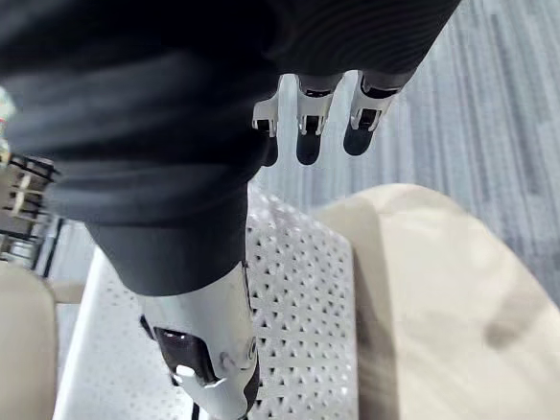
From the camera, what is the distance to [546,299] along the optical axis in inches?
5.98

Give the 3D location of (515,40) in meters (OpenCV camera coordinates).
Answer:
(0.480, -0.345, 0.607)

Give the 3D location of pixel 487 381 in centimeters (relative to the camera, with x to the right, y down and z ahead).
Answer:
(11.1, 9.1, 15.1)

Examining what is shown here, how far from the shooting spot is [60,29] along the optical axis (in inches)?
1.49

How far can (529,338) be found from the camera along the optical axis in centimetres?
14.7

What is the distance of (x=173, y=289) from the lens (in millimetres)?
54

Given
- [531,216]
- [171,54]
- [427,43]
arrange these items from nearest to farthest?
[171,54] < [427,43] < [531,216]

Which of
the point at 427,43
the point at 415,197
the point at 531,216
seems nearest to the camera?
the point at 427,43

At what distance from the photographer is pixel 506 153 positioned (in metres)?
0.55

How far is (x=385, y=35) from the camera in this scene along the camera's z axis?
7.0cm

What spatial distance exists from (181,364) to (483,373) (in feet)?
0.56

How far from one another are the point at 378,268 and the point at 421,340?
53 mm

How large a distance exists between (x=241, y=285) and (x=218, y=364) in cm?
1.9

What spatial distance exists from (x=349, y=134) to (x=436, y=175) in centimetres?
55.7

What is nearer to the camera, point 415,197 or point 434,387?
point 434,387

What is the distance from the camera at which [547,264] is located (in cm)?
46.1

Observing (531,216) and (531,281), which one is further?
(531,216)

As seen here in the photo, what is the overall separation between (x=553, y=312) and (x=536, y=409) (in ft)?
0.16

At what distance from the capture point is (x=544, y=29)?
57.7 centimetres

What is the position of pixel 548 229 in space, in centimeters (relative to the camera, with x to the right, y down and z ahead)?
(43.9, 3.2, 47.4)

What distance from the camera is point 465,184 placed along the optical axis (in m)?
0.58

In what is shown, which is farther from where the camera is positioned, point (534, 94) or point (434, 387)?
point (534, 94)

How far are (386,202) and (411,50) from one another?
0.527 ft
